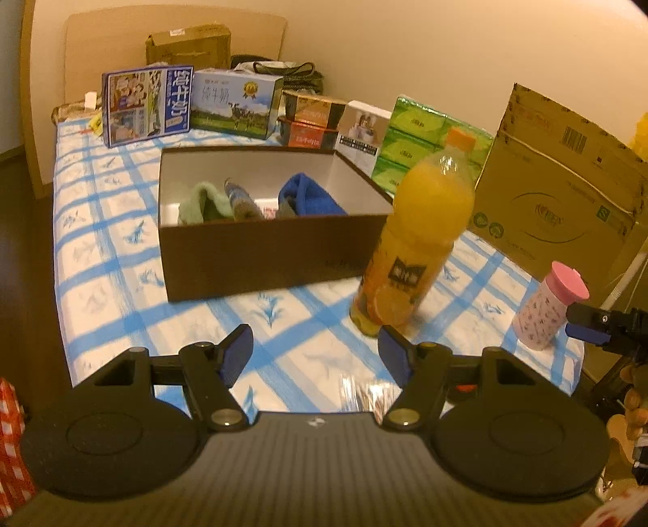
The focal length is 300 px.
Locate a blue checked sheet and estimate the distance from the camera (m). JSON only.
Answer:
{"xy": [105, 259], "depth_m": 0.378}

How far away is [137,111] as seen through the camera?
2.243ft

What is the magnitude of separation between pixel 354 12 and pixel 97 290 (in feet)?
5.459

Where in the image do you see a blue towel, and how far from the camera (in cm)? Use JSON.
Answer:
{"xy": [312, 196], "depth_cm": 50.5}

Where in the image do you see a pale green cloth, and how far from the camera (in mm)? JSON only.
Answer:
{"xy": [203, 203], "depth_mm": 438}

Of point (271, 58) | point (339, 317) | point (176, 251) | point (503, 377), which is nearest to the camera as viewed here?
point (503, 377)

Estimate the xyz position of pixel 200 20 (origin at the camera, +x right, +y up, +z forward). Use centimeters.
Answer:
(-63.1, 128.9, 118.1)

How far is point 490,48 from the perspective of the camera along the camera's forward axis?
2.744 feet

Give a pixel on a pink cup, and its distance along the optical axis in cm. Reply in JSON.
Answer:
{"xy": [546, 308], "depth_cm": 38.8}

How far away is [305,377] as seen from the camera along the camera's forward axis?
1.057ft

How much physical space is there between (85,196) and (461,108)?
51.88 inches

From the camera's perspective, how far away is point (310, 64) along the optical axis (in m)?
1.440

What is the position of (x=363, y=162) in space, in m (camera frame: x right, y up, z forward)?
(0.133, 0.263, 0.808)

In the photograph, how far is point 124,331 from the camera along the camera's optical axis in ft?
0.992

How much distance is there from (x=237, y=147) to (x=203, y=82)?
50.7 centimetres

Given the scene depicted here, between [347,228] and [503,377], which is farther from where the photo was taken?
[347,228]

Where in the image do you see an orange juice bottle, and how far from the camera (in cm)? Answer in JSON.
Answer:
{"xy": [417, 243], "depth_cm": 30.6}

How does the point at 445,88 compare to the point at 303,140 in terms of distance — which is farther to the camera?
the point at 445,88

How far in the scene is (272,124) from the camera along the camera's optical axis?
92.3 cm

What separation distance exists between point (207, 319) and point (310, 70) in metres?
1.561

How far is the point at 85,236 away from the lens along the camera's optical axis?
0.403 metres

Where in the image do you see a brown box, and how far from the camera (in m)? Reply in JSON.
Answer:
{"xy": [258, 252], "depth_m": 0.357}

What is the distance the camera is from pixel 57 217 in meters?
0.435
